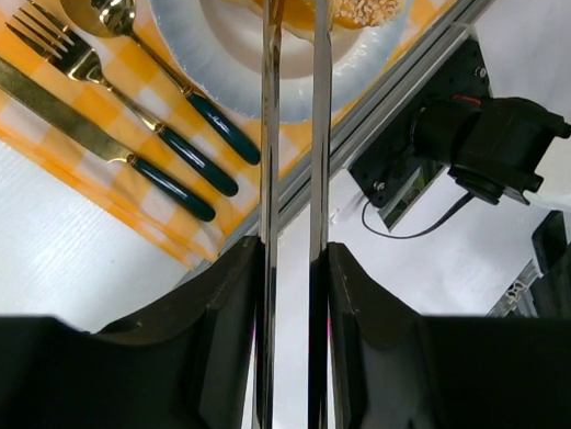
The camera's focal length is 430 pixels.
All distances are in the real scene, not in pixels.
Question: Report the point-to-point distance between pixel (125, 180) and pixel (395, 362). Tell me briefly.
Answer: roughly 30.2 centimeters

Question: Tell me the distance from the viewpoint to pixel (248, 6). Tell me briefly.
Answer: 27.3 centimeters, roughly.

Question: How far off is pixel (455, 195) from pixel (450, 98)? Tell me briefly.
Answer: It comes to 14.5 centimeters.

Question: Check whether the distance from the camera to pixel (395, 362) exceeds 7 centimeters.
Answer: nope

Question: what depth is pixel (455, 195) at
Tell me briefly.
Answer: The camera is 54.5 centimeters from pixel (455, 195).

Question: Estimate the distance between the camera and pixel (247, 367). Tell me briefly.
Answer: 12.3 centimeters.

